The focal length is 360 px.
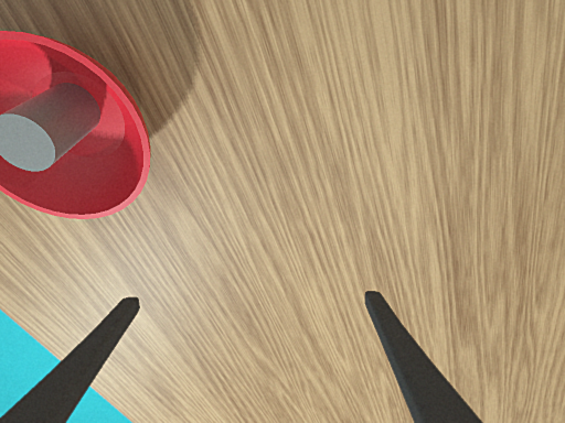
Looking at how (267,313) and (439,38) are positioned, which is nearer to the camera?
(439,38)

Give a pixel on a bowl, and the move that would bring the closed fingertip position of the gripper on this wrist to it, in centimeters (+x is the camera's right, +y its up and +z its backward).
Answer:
(94, 161), offset (-9.6, 5.6, -8.8)

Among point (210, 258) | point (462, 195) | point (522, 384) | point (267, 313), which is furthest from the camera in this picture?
point (522, 384)

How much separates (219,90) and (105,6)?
60 millimetres

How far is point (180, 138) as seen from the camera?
0.645ft

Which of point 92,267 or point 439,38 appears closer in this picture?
point 439,38

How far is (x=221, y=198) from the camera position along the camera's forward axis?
21.9 centimetres

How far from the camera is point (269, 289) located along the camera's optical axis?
26.4 cm

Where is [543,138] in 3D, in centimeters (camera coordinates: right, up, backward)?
(14.1, 4.0, -19.3)

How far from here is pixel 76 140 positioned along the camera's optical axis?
167mm

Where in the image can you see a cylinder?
(48, 126)

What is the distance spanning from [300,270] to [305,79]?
0.13 meters

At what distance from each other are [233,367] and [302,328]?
0.08 m

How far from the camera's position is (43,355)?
4.533ft

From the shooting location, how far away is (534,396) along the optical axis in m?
0.34

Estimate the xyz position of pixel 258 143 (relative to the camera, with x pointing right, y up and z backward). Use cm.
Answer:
(-1.3, 3.7, -19.8)

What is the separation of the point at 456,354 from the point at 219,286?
211 mm

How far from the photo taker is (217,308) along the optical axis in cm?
27.8

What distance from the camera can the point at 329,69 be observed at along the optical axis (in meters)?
0.17
